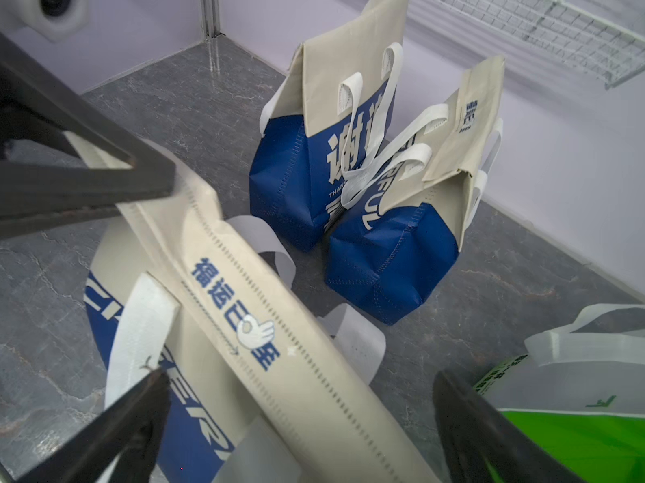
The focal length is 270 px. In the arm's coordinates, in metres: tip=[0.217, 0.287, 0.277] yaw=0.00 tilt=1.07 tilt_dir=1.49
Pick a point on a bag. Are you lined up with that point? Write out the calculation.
Bag: at (325, 120)
Going straight down, the gripper lands at: (300, 388)
Gap right in the image ≈ 0.032 m
Gap up in the image ≈ 0.227 m
Image right, in the arm's axes = (cos(yaw), sin(yaw)) = (cos(0.00), sin(0.00)) = (1.000, 0.000)
Image up, in the arm's axes = (-sin(yaw), cos(yaw)) = (0.000, 1.000)
Move = gap right × image right + gap up × image up = 0.032 × (1.000, 0.000) + 0.227 × (0.000, 1.000) = (0.032, 0.227) m
Goal = tip + move = (0.217, 0.287) + (0.032, 0.227) = (0.249, 0.514) m
Length of the move = √(0.032² + 0.227²) = 0.229 m
Lined up (within 0.02 m)? 0.229 ≥ 0.02, so no
